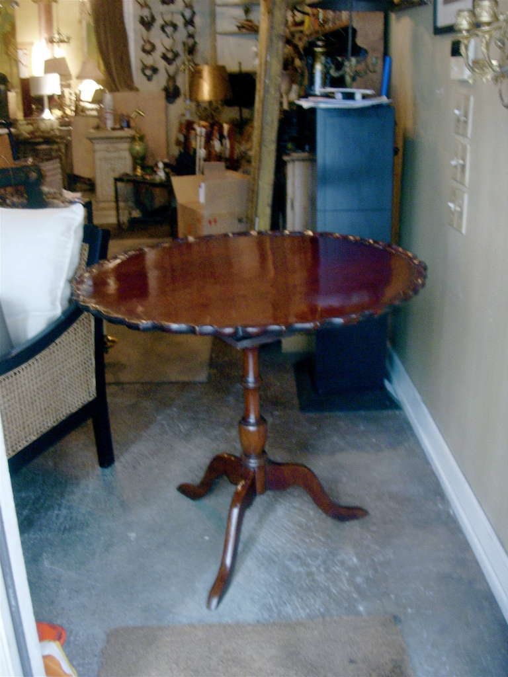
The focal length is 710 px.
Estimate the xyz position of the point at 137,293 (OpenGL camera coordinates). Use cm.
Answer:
(-30, 12, -183)

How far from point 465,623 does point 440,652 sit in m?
0.13

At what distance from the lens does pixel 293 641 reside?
5.70ft

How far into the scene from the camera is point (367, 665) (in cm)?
165

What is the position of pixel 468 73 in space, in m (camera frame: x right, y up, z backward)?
(0.60, 0.74, -1.99)

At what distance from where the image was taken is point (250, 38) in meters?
6.81

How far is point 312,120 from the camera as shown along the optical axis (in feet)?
9.84

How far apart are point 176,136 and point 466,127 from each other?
228 inches

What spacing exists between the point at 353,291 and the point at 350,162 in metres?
1.21

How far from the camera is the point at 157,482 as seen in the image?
246 cm

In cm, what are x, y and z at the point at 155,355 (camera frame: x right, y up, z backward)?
(-50, -9, -362)

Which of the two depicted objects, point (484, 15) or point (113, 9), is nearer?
point (484, 15)

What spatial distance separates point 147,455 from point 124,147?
4.86m

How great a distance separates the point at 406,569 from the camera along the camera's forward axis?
1.97m

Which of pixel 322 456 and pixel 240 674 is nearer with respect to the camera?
pixel 240 674

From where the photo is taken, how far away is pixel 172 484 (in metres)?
2.44

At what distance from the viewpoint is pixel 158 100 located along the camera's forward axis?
7414 mm

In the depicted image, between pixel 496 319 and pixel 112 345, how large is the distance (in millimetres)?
2254

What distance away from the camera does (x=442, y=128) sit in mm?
2406

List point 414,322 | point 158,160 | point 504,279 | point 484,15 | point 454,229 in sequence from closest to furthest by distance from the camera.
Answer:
point 484,15 < point 504,279 < point 454,229 < point 414,322 < point 158,160

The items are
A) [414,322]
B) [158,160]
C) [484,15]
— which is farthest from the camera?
[158,160]

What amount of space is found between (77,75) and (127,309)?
325 inches

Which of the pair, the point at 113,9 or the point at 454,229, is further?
the point at 113,9
